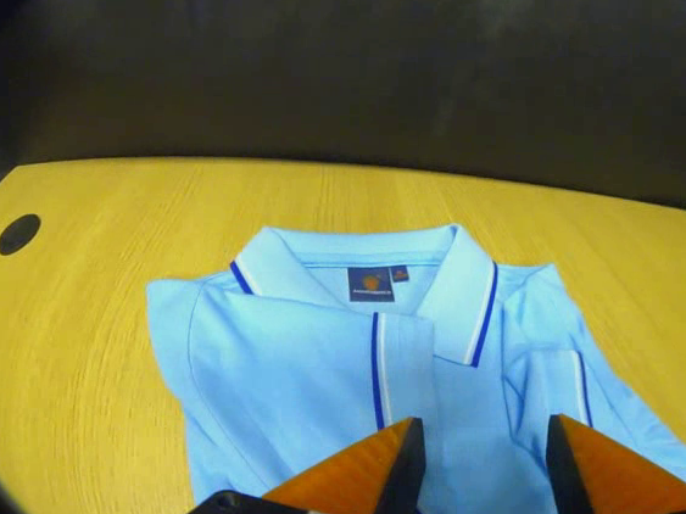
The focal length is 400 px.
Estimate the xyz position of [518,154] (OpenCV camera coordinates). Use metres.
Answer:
(0.175, -0.125, 0.363)

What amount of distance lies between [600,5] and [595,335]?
335mm

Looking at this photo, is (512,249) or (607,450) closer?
(607,450)

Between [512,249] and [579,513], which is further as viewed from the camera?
[512,249]

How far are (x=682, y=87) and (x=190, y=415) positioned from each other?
55.4 centimetres

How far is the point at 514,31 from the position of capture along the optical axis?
26.4cm

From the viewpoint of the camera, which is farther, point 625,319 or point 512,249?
point 512,249

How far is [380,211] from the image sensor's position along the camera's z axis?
326mm

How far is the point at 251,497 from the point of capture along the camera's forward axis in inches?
3.05

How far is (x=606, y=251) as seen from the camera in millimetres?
290

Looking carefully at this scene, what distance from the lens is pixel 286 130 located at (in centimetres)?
34.4

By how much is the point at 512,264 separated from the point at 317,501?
0.817 feet

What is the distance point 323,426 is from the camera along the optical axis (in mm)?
164

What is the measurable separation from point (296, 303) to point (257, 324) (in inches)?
1.05

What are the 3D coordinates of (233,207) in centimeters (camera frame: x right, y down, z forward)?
(-9.4, -4.5, 31.8)

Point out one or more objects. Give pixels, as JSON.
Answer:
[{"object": "wooden table", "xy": [57, 336]}]

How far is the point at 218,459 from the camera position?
15.0 centimetres

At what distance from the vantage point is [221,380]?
0.186 metres
